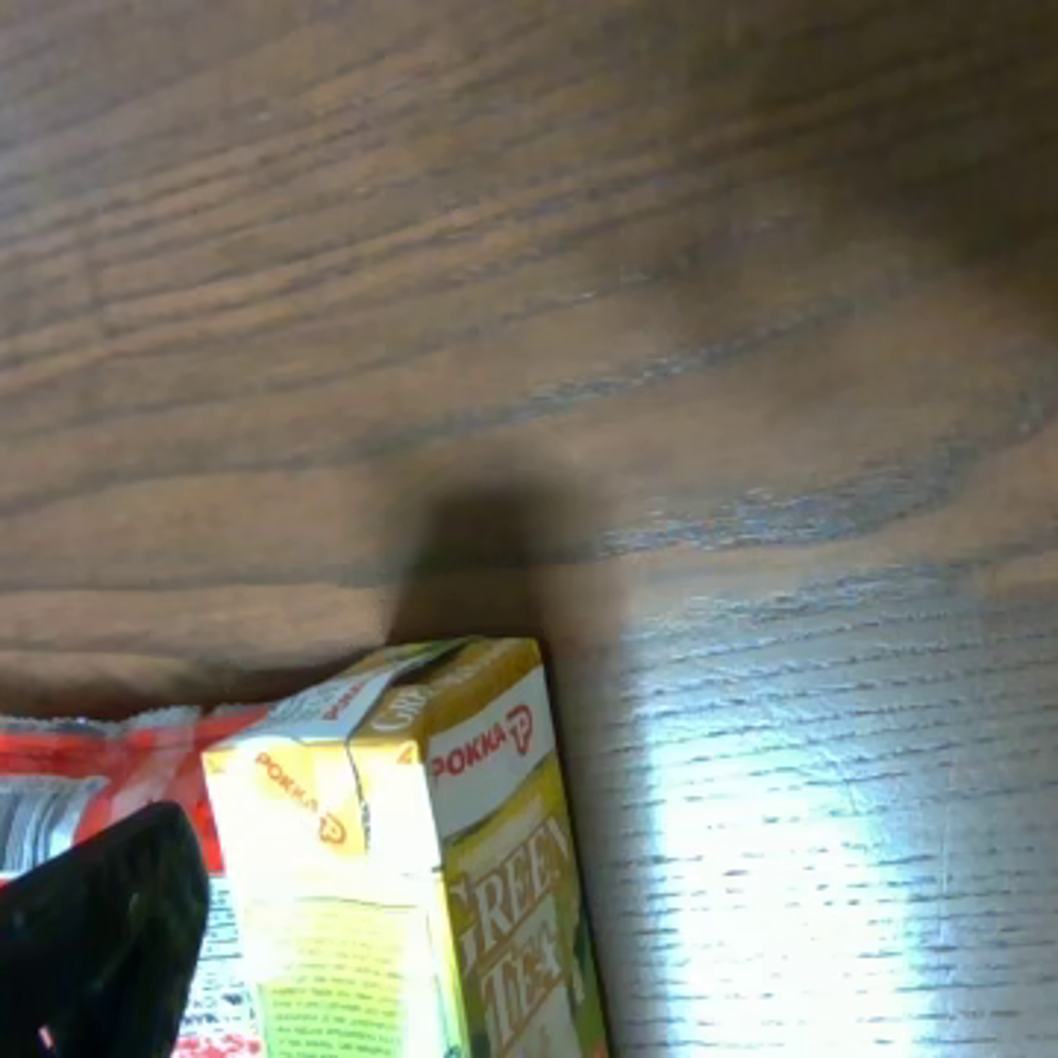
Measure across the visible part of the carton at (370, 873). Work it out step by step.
Real span ≈ 6.2 cm
Opposite edges: (232, 898), (571, 838)
Span in pixels = √((571 - 232)² + (898 - 838)²) = 344 px
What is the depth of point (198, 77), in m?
0.191
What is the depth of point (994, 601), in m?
0.167
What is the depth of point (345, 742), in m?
0.143
